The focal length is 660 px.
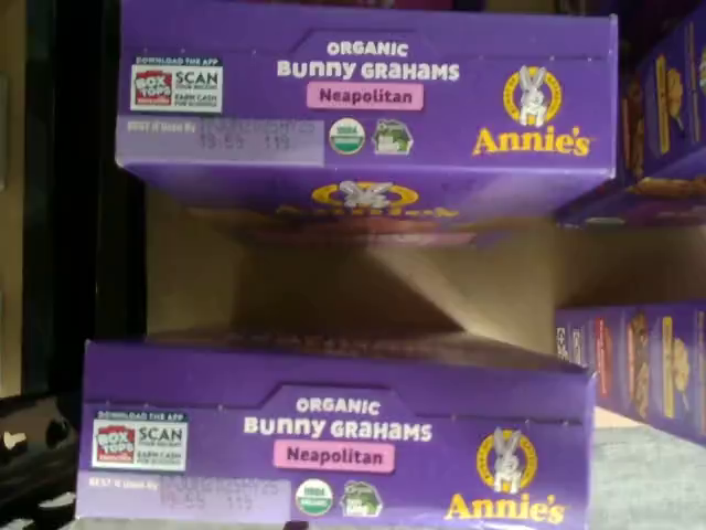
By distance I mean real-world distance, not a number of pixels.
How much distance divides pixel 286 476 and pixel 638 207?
8.57 inches

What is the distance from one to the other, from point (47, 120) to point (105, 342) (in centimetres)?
19.3

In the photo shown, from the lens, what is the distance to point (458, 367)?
17.6 centimetres

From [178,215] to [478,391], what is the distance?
25.9 cm

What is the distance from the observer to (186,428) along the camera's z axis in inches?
6.84

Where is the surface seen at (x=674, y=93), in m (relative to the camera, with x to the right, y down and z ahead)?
(0.108, -0.063, 0.231)

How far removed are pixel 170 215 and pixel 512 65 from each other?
256 mm

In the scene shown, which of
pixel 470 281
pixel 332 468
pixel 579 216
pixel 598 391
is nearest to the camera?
pixel 332 468

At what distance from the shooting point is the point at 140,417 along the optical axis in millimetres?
174

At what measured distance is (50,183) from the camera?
0.325 metres

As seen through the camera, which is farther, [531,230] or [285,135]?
[531,230]

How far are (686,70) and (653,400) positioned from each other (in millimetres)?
116

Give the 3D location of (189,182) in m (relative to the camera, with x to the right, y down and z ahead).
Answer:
(-0.052, -0.028, 0.202)

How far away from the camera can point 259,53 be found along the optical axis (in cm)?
17.9

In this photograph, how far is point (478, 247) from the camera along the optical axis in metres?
0.368

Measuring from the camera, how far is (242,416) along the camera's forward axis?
17.4cm

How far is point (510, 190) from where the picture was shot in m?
0.202

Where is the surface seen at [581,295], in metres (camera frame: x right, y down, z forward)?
(0.125, 0.010, 0.378)

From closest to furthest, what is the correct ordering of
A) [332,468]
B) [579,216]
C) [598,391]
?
[332,468] < [598,391] < [579,216]

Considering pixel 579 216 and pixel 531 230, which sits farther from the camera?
pixel 531 230

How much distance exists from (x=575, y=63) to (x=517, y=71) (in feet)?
0.051

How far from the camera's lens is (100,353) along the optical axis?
0.175 m
